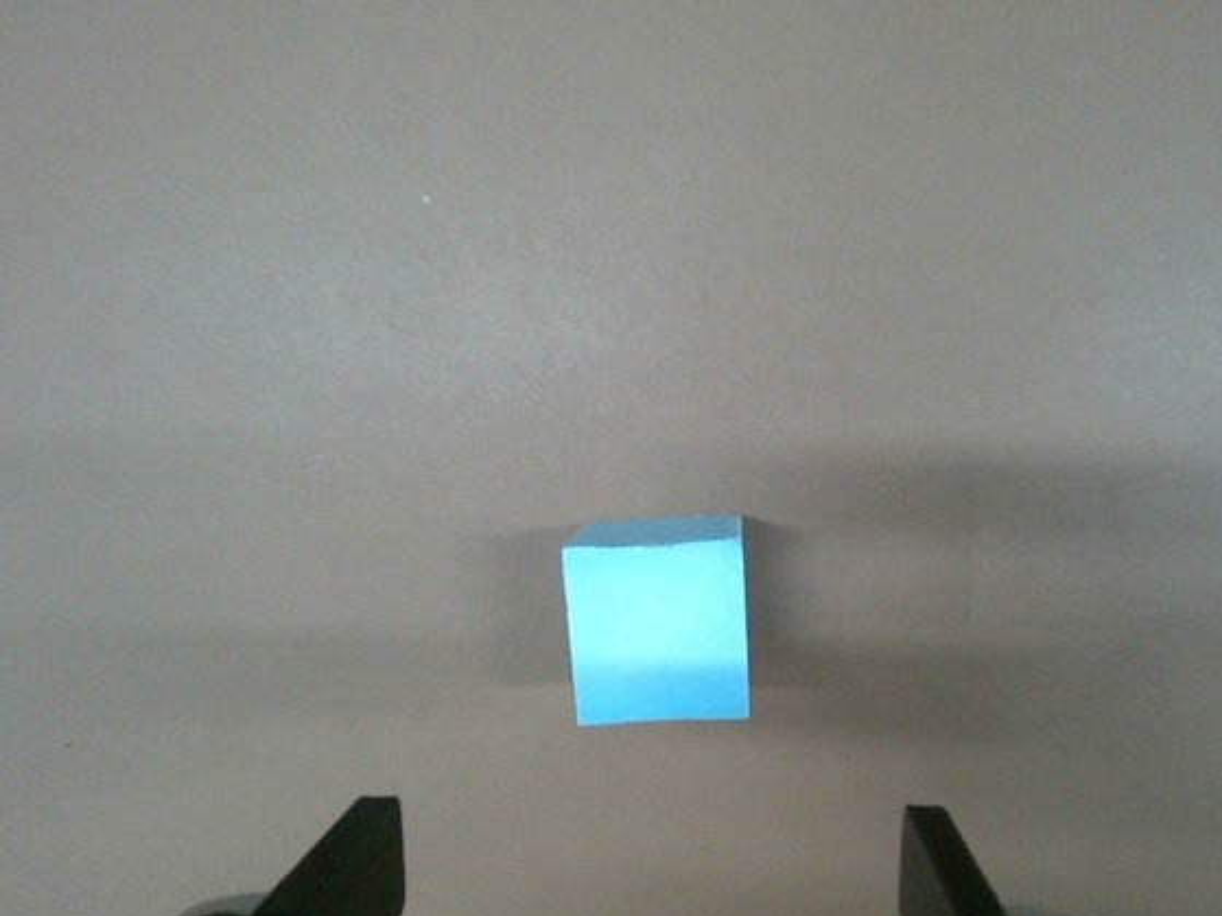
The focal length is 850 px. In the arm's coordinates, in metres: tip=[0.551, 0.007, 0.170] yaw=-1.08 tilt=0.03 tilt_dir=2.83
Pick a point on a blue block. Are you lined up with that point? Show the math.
Blue block: at (656, 621)
Spot straight below the gripper: (683, 687)
Gap right in the picture ~ -0.007 m
Gap up in the picture ~ 0.022 m
Picture right, in the arm's axes = (cos(yaw), sin(yaw)) = (cos(-1.08), sin(-1.08)) = (0.471, -0.882)
Picture up, in the arm's axes = (-sin(yaw), cos(yaw)) = (0.882, 0.471)
Move = gap right * picture right + gap up * picture up = -0.007 * (0.471, -0.882) + 0.022 * (0.882, 0.471) = (0.016, 0.017) m
Goal = tip + move = (0.551, 0.007) + (0.016, 0.017) = (0.567, 0.024) m
Length of the move = sqrt(0.016**2 + 0.017**2) = 0.023 m
Lined up (within 0.02 m)? 0.023 >= 0.02, so no
